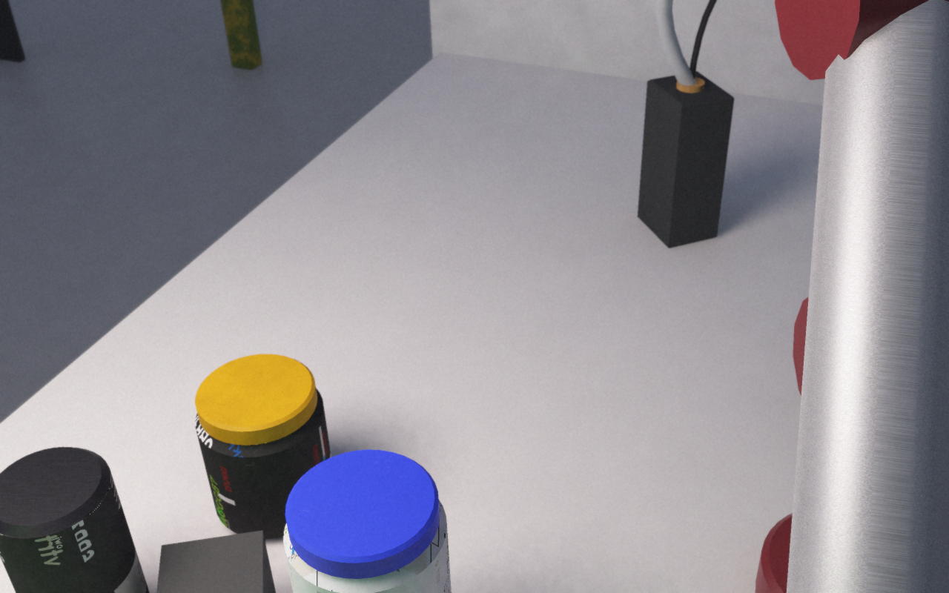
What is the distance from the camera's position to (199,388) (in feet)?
2.115

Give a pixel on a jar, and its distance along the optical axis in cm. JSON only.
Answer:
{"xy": [259, 438], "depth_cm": 61.8}

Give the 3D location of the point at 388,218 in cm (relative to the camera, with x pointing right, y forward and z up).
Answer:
(-8.4, 100.4, 7.7)

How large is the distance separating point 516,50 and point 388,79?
2.132 meters

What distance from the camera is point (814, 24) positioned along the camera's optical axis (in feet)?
1.544

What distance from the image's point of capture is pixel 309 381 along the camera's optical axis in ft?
2.125

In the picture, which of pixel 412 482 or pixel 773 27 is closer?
pixel 412 482

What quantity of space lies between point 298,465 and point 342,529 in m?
0.157

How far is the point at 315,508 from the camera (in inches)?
19.75

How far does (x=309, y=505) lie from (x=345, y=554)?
3.8cm

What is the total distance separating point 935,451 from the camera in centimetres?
39.1

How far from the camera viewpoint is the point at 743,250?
3.082 ft

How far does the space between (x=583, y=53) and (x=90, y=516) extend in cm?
91.1

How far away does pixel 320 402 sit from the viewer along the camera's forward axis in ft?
2.160

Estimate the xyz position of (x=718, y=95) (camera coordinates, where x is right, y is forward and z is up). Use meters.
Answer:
(0.208, 0.875, 0.171)

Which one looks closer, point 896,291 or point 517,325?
point 896,291

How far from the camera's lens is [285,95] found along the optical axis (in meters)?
3.290

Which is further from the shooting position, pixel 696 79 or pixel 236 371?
pixel 696 79
